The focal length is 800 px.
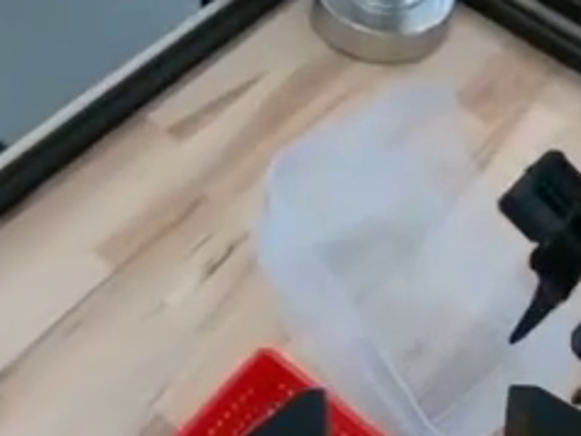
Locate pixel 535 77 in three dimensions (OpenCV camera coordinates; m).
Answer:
(0.222, -0.126, 0.714)

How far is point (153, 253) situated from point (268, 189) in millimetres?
104

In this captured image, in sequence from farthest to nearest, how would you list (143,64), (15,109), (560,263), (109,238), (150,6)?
1. (150,6)
2. (15,109)
3. (143,64)
4. (109,238)
5. (560,263)

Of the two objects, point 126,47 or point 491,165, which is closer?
point 491,165

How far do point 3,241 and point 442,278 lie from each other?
0.326 m

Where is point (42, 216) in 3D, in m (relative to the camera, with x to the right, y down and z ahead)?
(-0.185, 0.000, 0.612)

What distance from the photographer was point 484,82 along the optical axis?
2.323ft

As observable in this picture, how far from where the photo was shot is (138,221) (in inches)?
24.13

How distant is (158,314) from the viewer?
1.866 ft

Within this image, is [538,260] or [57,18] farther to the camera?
[57,18]

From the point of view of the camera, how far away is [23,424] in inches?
20.48

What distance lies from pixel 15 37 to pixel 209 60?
130.9 centimetres

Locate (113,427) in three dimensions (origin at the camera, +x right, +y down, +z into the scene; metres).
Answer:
(-0.116, 0.139, 0.522)

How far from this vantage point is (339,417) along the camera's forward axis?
0.465 m

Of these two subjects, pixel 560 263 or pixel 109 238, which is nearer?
pixel 560 263

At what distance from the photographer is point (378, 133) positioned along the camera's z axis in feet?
2.200

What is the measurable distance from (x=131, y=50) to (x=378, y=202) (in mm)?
1353

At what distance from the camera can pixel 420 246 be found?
608mm

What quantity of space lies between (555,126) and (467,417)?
285 millimetres

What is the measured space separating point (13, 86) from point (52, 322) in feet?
4.412

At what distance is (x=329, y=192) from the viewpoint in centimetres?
63.4

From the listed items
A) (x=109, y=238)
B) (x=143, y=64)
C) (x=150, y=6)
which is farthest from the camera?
(x=150, y=6)

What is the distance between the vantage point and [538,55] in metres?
0.730
